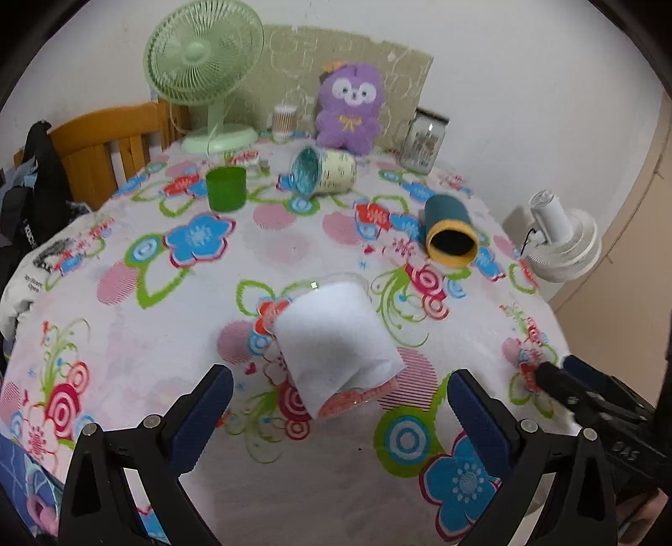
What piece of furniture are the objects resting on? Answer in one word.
Table

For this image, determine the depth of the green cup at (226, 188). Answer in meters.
~0.265 m

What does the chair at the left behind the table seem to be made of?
The chair seems to be made of wood.

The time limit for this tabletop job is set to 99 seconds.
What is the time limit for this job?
The time limit for this job is 99 seconds.

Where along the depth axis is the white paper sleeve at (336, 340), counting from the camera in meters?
~0.138 m

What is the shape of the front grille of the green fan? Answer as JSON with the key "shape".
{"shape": "round"}

